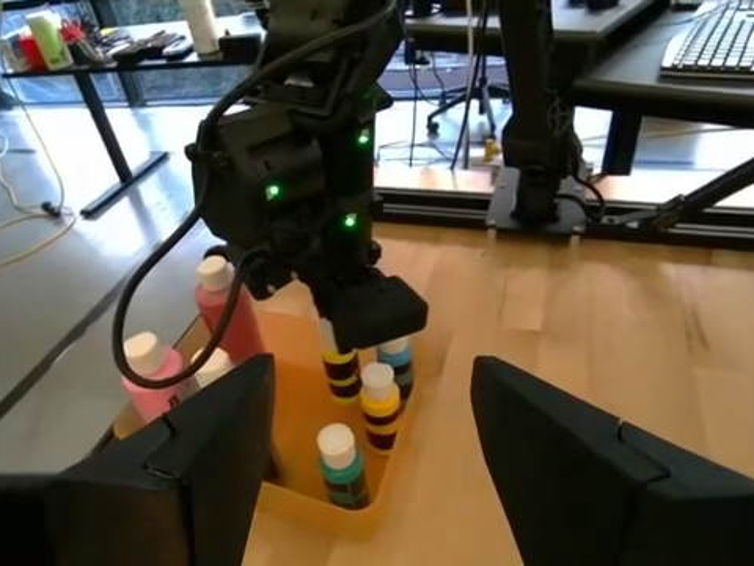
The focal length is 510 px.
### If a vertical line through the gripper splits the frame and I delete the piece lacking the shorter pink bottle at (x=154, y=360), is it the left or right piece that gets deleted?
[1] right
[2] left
1

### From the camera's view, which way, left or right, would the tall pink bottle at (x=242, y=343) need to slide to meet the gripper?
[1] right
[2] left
1

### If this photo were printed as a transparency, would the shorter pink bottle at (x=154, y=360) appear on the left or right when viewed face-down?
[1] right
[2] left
1

